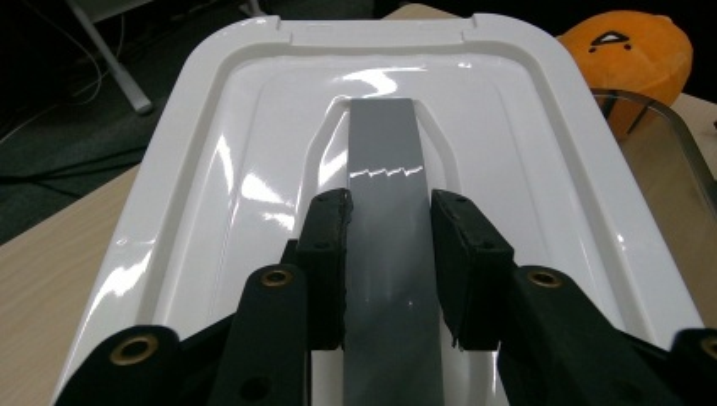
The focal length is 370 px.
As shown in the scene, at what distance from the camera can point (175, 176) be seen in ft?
0.348

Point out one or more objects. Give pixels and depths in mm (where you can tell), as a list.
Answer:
- bin [668,127]
- orange toy [631,51]: 320 mm
- flat grey handle strip [384,153]: 110 mm
- glossy white rectangular plastic lid [210,170]: 117 mm

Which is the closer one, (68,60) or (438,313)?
(438,313)

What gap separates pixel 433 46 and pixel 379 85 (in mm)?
35

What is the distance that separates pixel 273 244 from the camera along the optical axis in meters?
0.101

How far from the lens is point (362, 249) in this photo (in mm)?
93

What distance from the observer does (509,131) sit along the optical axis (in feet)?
0.441

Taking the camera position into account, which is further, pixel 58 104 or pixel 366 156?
pixel 58 104

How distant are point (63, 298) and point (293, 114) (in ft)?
1.105

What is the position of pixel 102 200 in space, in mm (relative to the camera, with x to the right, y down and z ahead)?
(-282, -2, 403)

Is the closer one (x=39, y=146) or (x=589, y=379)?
(x=589, y=379)

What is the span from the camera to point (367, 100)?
12.9cm

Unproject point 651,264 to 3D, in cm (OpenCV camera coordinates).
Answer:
(7.7, 1.6, 9.5)

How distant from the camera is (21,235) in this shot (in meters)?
0.382

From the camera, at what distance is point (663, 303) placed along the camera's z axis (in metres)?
0.089

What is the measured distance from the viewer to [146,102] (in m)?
1.508

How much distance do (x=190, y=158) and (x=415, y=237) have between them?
0.241 ft

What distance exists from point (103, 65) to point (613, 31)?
2.011 metres
